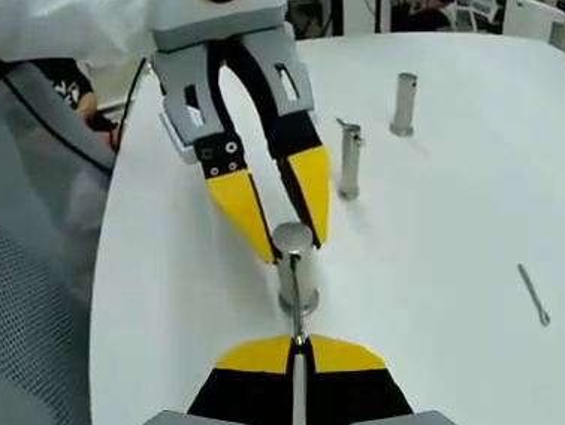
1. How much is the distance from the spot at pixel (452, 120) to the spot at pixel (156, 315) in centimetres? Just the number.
36.1
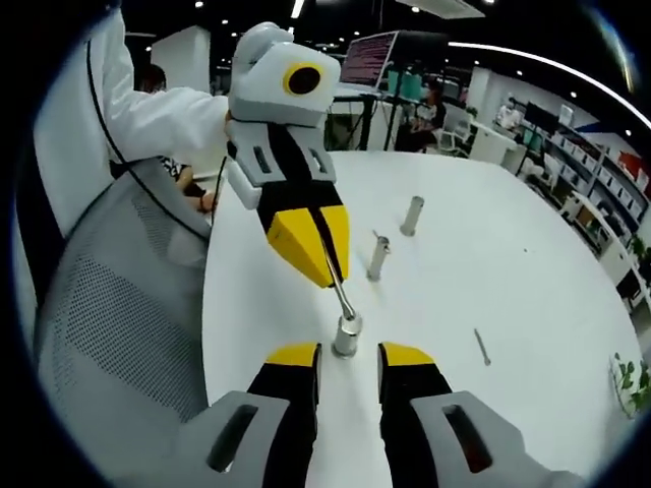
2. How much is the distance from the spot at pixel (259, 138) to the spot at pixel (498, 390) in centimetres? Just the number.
34.0
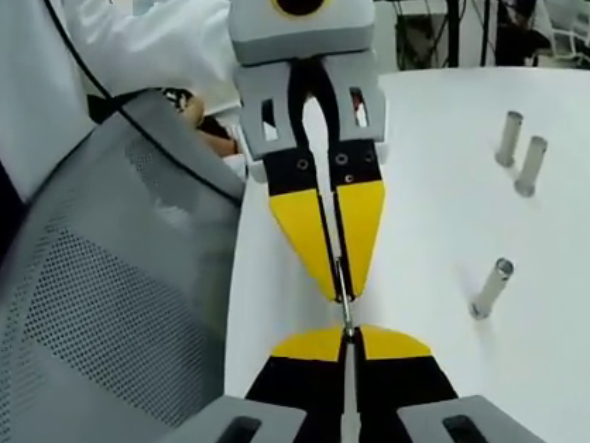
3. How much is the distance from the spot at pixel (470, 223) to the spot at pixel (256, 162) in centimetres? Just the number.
21.6
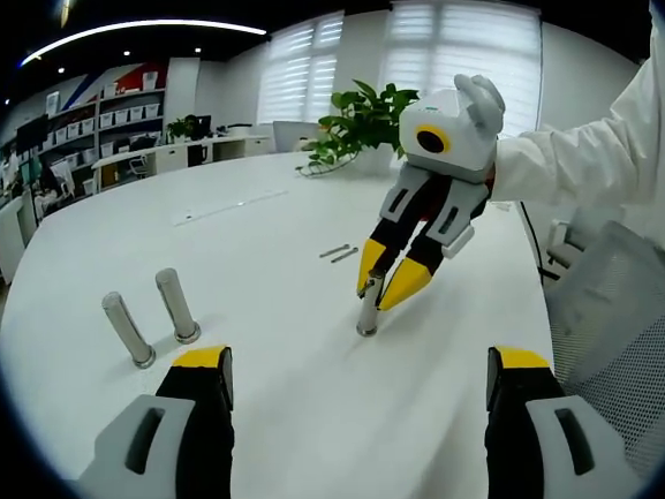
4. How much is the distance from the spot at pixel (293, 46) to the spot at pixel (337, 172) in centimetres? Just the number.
349.3
